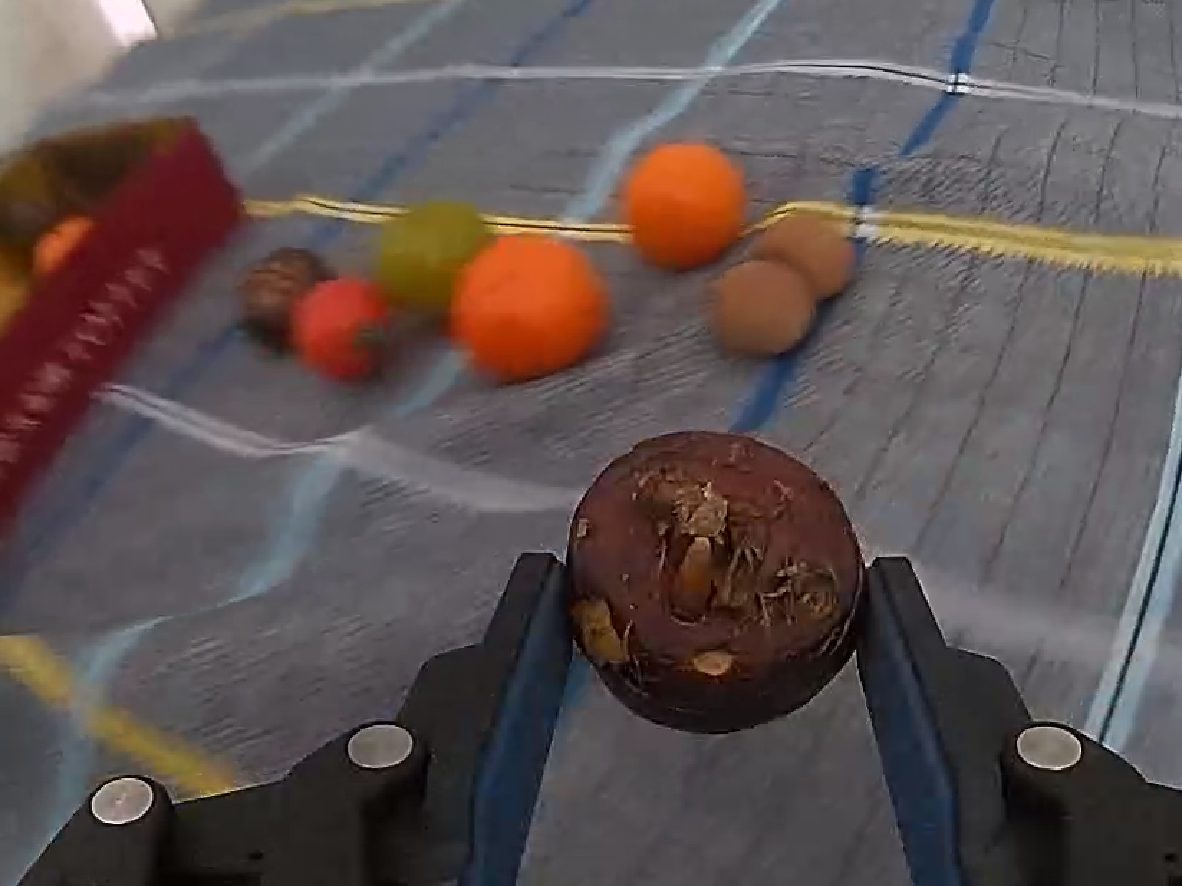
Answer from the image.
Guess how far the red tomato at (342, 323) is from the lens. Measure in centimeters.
Its depth is about 24.2 centimeters.
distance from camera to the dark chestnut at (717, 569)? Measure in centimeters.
Approximately 10.5 centimeters.
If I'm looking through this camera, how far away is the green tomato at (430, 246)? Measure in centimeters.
25.0 centimeters.
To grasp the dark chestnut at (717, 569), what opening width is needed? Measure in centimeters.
Just about 3.7 centimeters.
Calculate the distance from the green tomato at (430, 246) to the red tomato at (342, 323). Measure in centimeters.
Looks like 3.5 centimeters.
